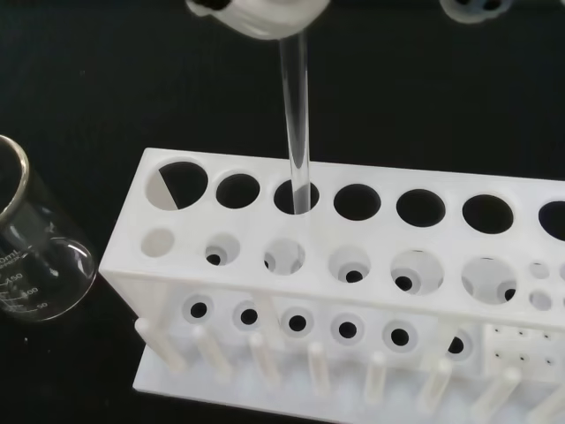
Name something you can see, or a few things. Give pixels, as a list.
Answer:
- rod [295, 124]

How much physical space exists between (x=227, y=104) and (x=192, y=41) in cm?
8.1

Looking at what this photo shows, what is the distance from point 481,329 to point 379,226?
0.321ft

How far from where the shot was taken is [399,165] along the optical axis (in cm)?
36.5

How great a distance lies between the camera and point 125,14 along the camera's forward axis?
1.565ft

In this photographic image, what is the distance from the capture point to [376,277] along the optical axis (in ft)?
0.738

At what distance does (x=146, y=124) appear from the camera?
40.5cm

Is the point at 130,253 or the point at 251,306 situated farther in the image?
the point at 251,306

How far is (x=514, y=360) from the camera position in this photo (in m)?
0.278

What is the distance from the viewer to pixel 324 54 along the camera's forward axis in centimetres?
43.0

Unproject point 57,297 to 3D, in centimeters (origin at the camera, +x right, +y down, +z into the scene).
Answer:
(-13.0, 4.9, 31.3)

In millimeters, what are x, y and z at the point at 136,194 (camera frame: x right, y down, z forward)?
(-71, -9, 260)

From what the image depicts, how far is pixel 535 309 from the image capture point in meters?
0.212

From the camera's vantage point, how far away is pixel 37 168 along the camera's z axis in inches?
15.34

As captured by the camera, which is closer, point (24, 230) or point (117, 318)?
point (24, 230)

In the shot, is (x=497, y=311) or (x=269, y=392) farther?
(x=269, y=392)

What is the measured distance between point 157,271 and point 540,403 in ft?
0.621

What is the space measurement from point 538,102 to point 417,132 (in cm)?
8.9
